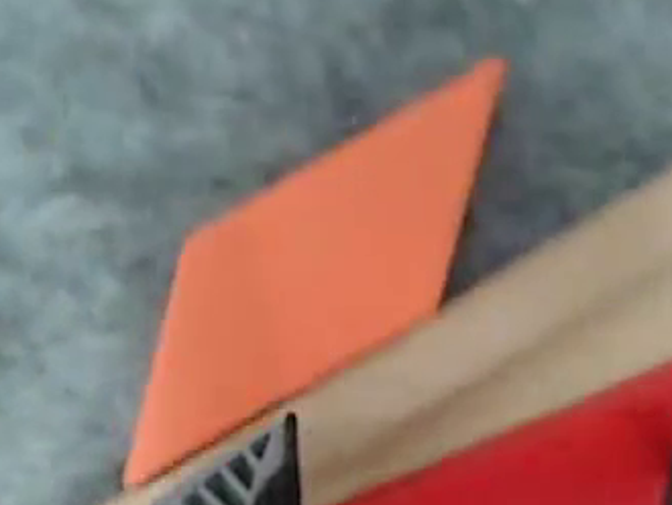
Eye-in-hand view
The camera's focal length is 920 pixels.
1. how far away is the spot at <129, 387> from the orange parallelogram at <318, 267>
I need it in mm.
31 mm
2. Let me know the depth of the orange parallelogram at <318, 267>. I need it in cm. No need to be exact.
12 cm
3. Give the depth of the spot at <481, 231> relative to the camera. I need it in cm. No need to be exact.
12 cm
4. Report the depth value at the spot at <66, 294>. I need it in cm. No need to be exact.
13 cm
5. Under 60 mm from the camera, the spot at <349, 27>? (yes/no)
no
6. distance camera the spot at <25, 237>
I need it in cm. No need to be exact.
13 cm
